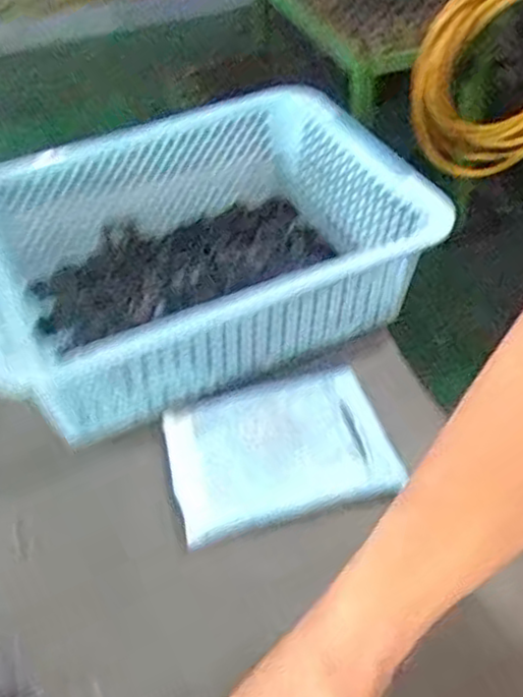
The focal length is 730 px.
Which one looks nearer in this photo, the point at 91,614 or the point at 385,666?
the point at 385,666

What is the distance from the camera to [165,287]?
0.723 meters

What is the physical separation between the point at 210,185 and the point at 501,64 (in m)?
0.952

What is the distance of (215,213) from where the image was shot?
794 mm

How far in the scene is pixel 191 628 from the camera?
1.652ft

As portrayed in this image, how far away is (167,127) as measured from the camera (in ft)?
2.412

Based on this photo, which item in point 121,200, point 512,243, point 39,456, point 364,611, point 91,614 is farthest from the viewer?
point 512,243

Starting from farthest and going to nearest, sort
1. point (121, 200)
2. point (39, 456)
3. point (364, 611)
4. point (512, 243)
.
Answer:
1. point (512, 243)
2. point (121, 200)
3. point (39, 456)
4. point (364, 611)

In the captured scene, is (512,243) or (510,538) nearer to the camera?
(510,538)

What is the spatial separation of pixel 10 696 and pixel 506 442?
350mm

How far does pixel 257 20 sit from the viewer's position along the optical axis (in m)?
2.650

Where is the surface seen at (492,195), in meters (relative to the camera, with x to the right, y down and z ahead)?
(0.529, -0.350, 1.667)

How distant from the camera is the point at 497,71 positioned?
1465mm

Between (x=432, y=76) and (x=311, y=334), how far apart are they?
98.2cm

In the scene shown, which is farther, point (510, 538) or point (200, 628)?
point (200, 628)

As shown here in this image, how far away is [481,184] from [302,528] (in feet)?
4.297

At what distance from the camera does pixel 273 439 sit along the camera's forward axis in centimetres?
55.8

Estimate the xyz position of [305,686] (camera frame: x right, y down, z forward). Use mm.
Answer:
(17, 130, 288)

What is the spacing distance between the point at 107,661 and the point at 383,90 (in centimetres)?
124.0

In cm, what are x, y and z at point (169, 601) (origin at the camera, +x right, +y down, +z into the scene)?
(-6.4, 17.4, 50.7)

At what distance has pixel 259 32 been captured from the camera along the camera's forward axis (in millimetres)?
2647

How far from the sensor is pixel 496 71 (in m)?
1.466

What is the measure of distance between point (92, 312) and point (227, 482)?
259 mm
